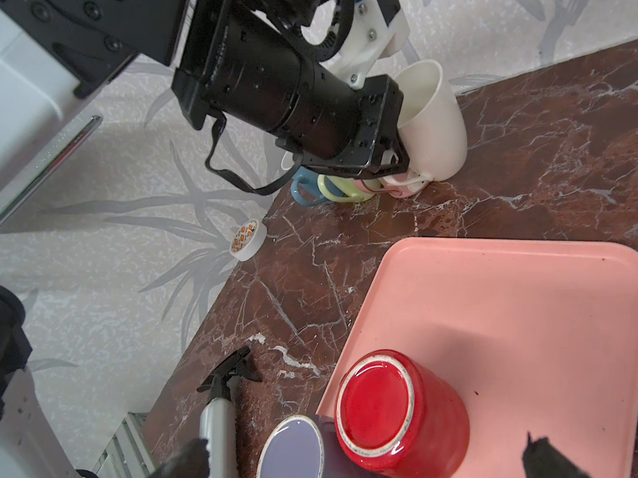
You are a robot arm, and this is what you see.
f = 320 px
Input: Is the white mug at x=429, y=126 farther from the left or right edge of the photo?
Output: Left.
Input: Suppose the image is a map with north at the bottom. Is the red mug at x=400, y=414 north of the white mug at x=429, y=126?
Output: Yes.
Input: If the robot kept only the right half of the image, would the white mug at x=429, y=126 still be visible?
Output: Yes.
